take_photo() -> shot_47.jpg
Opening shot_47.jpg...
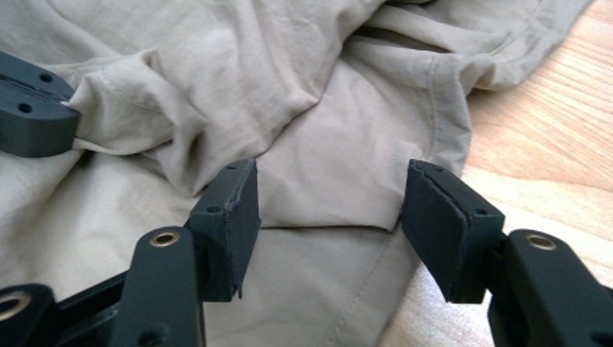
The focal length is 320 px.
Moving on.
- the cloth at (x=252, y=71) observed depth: 12 centimetres
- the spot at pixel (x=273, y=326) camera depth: 9 centimetres
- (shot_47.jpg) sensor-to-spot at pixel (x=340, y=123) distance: 12 centimetres
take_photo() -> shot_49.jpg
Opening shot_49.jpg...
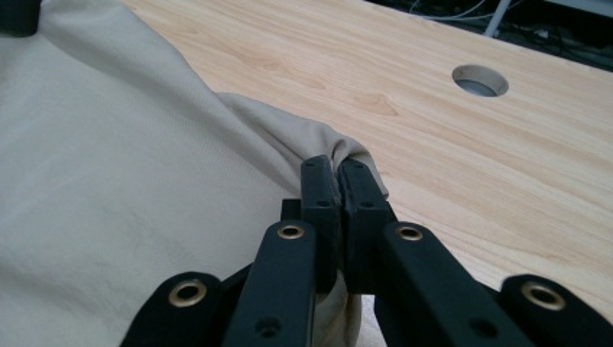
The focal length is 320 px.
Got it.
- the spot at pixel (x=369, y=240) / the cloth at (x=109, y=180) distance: 14 centimetres
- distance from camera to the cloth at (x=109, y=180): 16 centimetres
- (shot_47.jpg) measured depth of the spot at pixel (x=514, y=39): 14 centimetres
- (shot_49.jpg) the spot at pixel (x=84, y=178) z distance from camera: 16 centimetres
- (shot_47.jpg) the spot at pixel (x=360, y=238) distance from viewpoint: 10 centimetres
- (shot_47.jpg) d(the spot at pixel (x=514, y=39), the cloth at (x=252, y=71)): 12 centimetres
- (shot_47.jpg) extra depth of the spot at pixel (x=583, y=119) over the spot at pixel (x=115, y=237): 3 centimetres
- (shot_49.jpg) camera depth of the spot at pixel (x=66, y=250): 13 centimetres
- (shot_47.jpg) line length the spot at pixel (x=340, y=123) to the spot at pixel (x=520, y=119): 8 centimetres
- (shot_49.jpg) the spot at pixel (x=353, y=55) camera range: 31 centimetres
